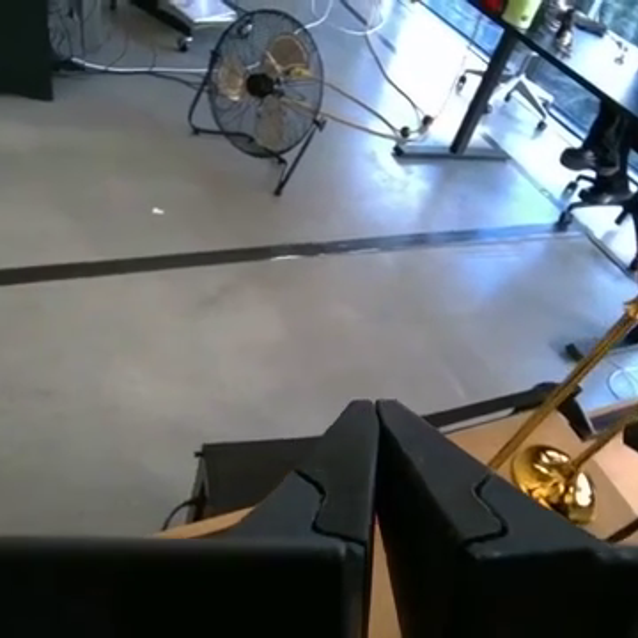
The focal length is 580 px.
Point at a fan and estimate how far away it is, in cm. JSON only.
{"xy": [263, 85], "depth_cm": 225.4}
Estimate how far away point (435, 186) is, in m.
2.772
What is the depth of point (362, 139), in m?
2.902
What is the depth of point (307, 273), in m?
2.062
